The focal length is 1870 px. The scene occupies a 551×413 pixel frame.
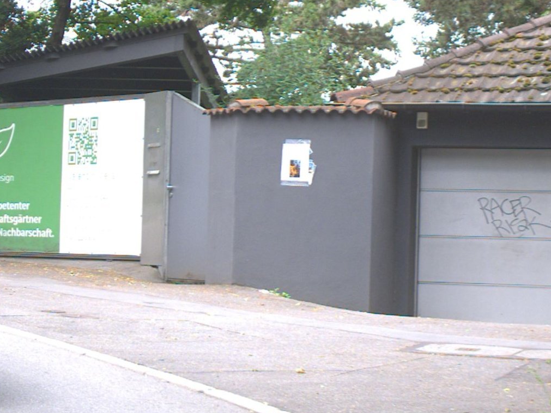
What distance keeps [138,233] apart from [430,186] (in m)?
3.82

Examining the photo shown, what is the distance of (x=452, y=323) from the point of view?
17233mm

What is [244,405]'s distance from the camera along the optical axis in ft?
34.3

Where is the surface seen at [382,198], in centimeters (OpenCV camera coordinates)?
(110, -9, 1932)

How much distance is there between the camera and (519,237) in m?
20.2

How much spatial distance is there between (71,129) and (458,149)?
218 inches

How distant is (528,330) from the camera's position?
16561 mm

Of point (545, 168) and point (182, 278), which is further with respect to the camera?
point (182, 278)

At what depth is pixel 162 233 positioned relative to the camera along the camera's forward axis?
21.7 m

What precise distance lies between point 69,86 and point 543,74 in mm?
8312

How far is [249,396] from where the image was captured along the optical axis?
11162 mm

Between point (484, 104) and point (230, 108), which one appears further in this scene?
point (230, 108)

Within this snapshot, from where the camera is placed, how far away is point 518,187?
2019 cm

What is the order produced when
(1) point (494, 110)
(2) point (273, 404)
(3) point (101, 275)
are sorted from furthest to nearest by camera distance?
(3) point (101, 275) → (1) point (494, 110) → (2) point (273, 404)

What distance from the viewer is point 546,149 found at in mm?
19835

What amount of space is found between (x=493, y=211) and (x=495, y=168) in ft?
1.54

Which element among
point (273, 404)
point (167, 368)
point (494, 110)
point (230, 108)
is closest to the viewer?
point (273, 404)

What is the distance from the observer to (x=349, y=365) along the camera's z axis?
42.5 ft

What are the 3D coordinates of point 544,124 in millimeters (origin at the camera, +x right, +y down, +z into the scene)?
(2817, -861, 19784)

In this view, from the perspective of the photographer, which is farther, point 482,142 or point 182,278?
point 182,278

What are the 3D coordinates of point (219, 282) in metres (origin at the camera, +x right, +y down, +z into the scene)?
(-0.60, 0.82, 20.35)

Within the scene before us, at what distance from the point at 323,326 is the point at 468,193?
4.83 meters

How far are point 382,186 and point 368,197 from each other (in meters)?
0.20
